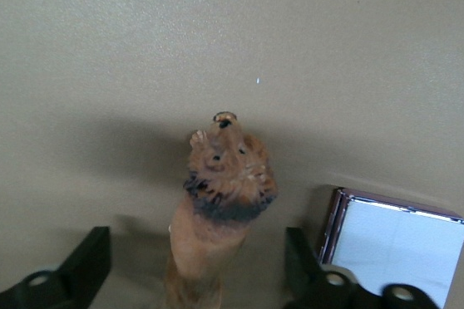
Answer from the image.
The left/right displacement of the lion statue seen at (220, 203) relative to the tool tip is 1cm to the right.
